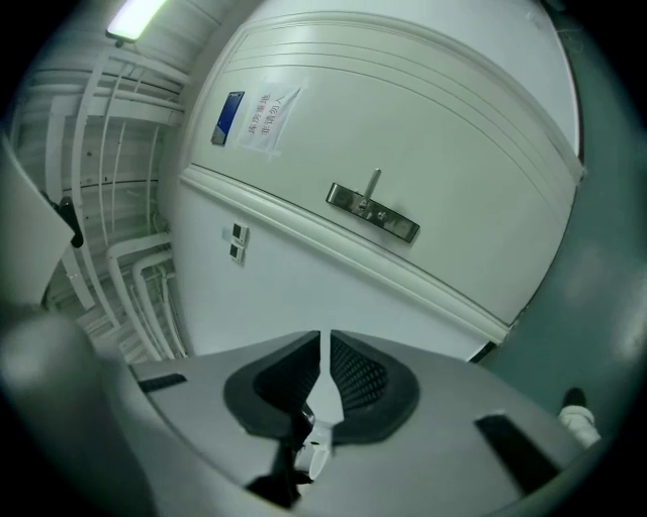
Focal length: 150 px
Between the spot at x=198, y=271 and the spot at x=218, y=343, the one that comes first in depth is the spot at x=198, y=271.
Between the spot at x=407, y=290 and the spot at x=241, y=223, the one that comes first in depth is the spot at x=407, y=290.
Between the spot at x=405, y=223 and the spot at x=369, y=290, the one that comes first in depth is the spot at x=405, y=223.
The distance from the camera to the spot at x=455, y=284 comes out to 19 inches.
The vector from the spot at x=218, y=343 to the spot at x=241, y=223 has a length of 45 inches.
